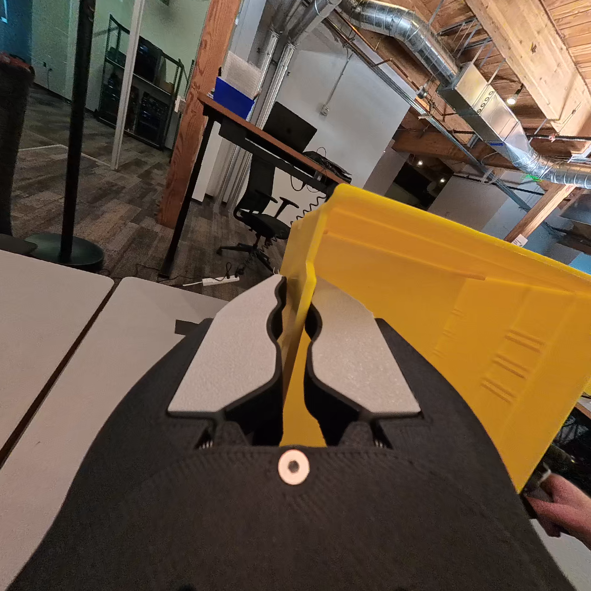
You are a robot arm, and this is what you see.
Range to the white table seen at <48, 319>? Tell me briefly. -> Estimated at 44.3 cm.
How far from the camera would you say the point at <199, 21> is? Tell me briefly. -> Roughly 430.7 cm.
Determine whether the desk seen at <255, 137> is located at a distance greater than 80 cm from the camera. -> Yes
